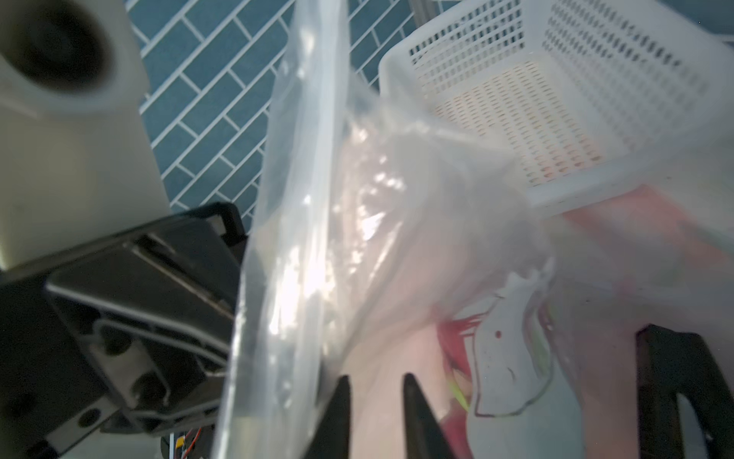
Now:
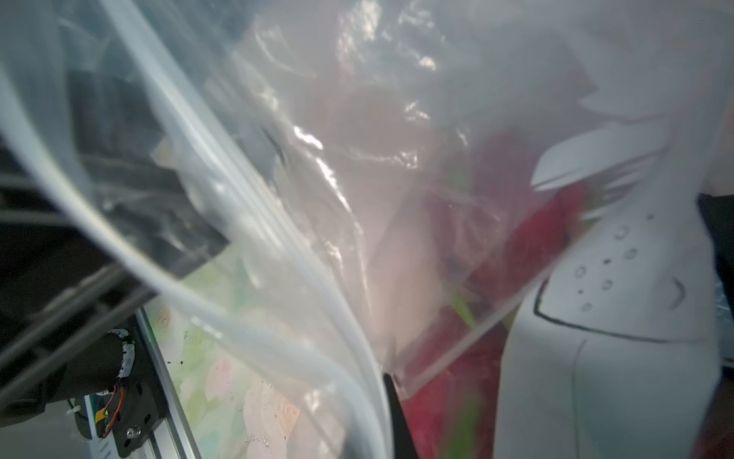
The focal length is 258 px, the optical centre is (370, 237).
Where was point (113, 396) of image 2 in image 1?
[193, 430]
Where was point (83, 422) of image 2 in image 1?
[165, 446]
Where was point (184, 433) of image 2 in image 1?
out of view
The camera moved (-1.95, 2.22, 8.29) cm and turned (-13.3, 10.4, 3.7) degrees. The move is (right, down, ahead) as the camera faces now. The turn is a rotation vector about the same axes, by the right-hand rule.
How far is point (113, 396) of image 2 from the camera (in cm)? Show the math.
Same point in image 1: (193, 430)
Lens distortion: small, but non-square pixels can throw off triangulation
Depth ≈ 30.4 cm
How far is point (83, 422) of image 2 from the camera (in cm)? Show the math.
Same point in image 1: (165, 446)
Lens distortion: small, but non-square pixels can throw off triangulation
Depth ≈ 32.6 cm
